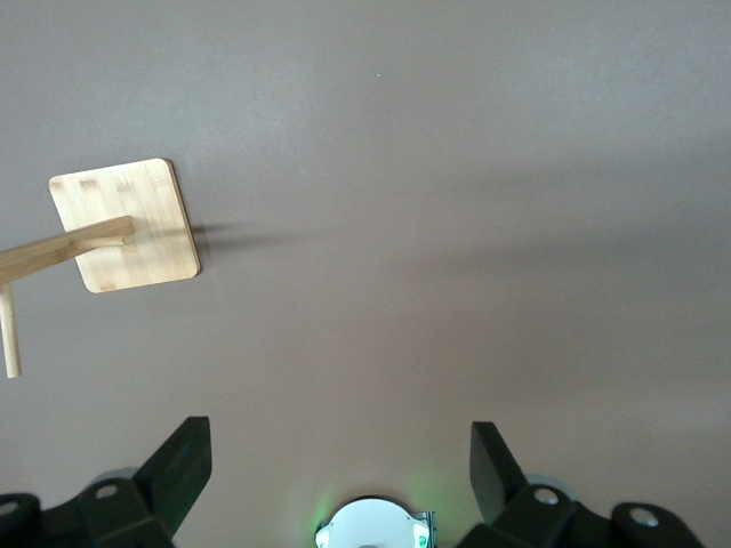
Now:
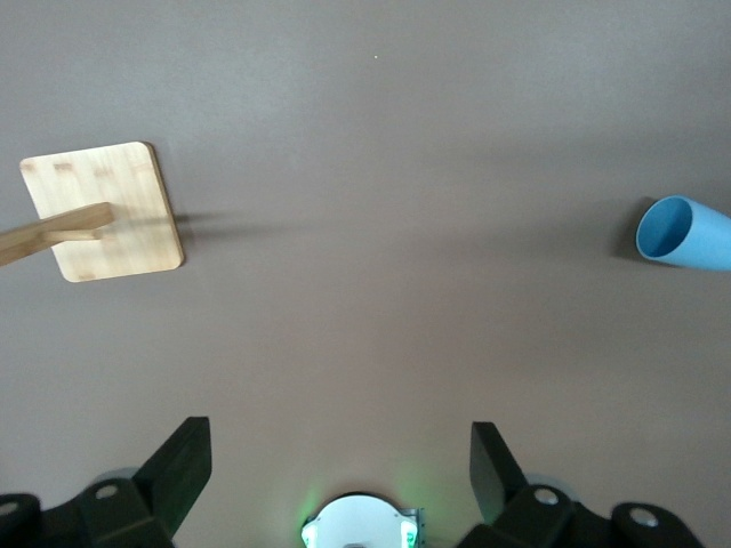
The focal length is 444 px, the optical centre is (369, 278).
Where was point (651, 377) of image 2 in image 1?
[652, 373]
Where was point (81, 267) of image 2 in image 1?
[103, 278]
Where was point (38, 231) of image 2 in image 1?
[68, 240]
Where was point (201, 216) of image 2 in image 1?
[217, 227]
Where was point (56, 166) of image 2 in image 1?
[82, 182]
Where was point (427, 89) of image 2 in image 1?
[427, 103]
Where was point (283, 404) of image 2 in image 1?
[296, 408]
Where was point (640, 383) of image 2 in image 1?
[642, 379]
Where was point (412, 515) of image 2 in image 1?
[424, 518]
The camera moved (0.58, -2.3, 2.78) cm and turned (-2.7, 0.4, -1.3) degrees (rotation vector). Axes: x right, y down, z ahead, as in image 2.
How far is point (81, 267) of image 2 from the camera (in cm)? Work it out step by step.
Same point in image 1: (103, 278)
Lens distortion: small
Corrected for the turn = (103, 278) rotated by (2.7, -0.4, 1.3) degrees = (99, 251)
Parallax in x = 99 - 81 = 18 px
Pixels from centre = 99 - 369 = -270 px
Depth = (focal length * move right - pixels from centre * move ahead) / parallax = (444 * 0.58 - (-270) * 2.78) / 18 = (257.52 - (-750.6)) / 18 = 1008.12 / 18 = 56.0 cm
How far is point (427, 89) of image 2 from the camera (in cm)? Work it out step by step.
Same point in image 1: (427, 103)
Lens distortion: small
Corrected for the turn = (427, 103) rotated by (2.7, -0.4, 1.3) degrees = (429, 80)
Parallax in y = 80 - 89 = -9 px, too small to triangulate
Depth by eye ≈ 50.8 cm
